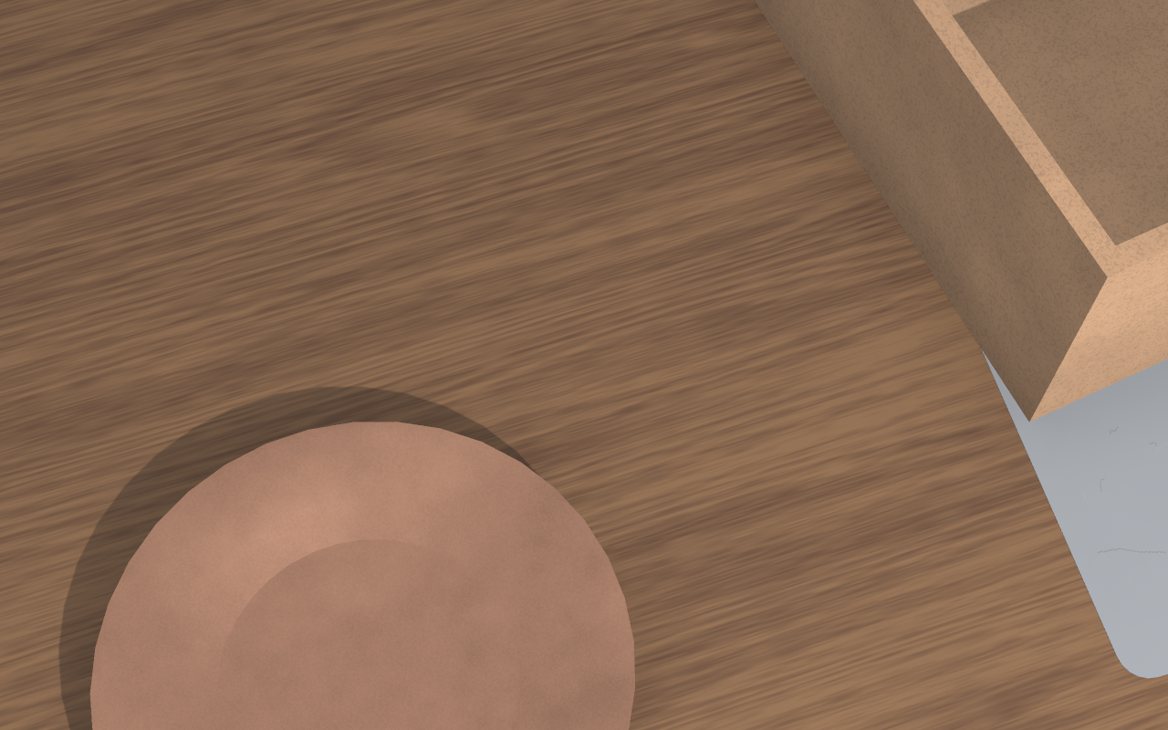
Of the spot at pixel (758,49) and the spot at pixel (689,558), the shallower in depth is the spot at pixel (689,558).
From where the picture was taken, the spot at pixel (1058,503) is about 28 inches away.
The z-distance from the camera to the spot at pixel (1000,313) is 28 inches.
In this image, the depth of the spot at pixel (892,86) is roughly 29 inches.
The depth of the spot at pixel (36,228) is 30 inches.
